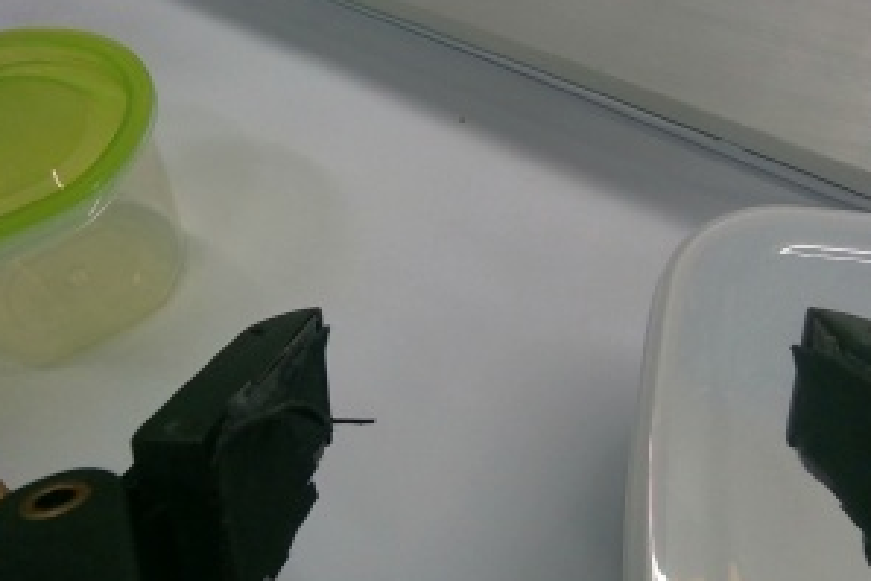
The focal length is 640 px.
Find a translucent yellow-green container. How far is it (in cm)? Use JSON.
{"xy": [33, 237], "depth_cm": 15.5}
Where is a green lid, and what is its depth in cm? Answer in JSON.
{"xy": [16, 109], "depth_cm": 18.5}
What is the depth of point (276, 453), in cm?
7.4
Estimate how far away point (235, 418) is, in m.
0.065
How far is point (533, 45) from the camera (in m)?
0.274
